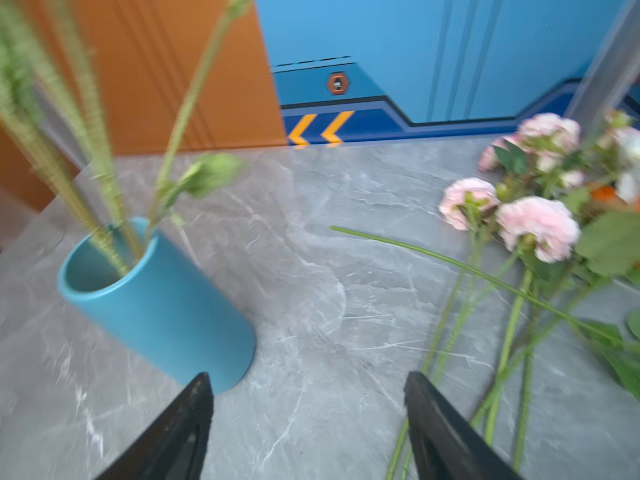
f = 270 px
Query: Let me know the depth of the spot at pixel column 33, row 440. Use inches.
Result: About 12.9 in
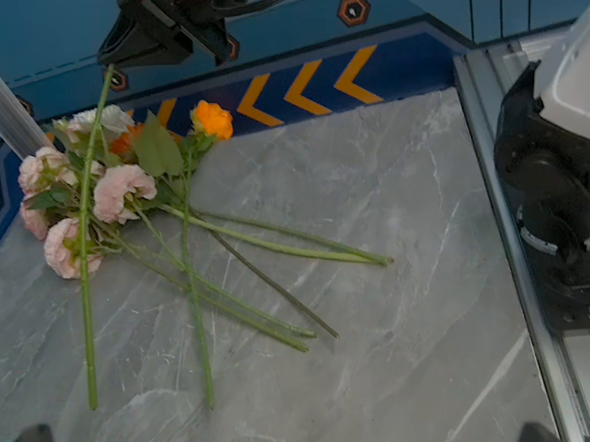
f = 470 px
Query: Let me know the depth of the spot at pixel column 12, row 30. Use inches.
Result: About 27.4 in
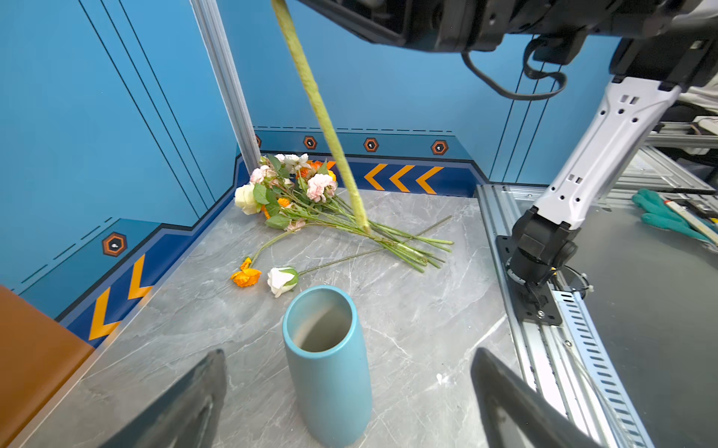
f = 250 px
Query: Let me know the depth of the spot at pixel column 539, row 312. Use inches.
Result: About 17.4 in
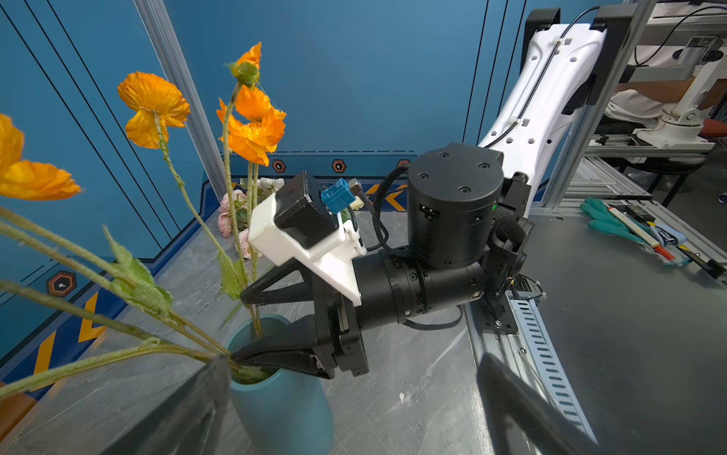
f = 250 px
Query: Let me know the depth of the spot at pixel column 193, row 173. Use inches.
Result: About 30.5 in
